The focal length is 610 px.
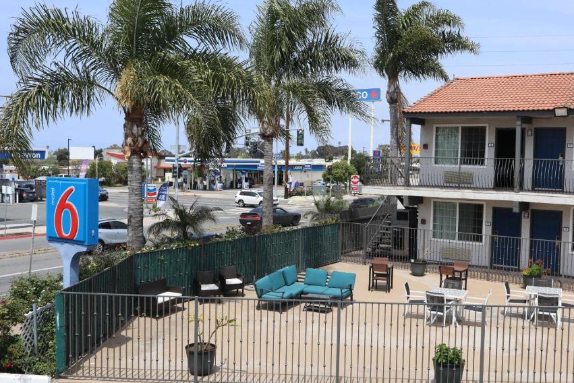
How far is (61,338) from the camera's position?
9.45 m

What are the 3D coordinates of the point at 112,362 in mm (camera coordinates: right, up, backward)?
(-2918, -2869, -10235)

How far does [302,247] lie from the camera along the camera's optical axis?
64.2ft

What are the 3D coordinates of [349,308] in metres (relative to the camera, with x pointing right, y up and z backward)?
(1.50, -2.82, -14.62)

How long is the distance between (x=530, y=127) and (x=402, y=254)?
20.7 feet

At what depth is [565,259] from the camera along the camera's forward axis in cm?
1944

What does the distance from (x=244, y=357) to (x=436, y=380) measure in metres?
3.32

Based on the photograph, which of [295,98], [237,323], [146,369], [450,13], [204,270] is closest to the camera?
[146,369]

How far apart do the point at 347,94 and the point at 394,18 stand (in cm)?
1021

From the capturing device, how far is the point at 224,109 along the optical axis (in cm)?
1733

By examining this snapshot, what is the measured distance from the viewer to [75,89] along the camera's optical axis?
14.7m

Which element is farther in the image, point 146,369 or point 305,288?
point 305,288

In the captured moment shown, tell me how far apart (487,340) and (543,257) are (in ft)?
30.8

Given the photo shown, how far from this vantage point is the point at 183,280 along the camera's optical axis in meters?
14.9

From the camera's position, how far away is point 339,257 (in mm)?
21895

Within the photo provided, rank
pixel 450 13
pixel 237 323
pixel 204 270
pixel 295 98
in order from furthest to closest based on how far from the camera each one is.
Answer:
pixel 450 13, pixel 295 98, pixel 204 270, pixel 237 323

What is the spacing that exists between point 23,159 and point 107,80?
11.3ft

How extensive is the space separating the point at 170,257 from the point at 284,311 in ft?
9.77

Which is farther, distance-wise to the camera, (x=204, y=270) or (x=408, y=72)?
(x=408, y=72)

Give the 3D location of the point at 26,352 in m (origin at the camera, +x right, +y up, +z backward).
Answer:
(-4.14, -2.56, -9.73)

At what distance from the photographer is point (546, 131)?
20667 millimetres

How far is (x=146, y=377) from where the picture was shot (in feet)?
31.2

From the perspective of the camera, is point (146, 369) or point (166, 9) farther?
point (166, 9)
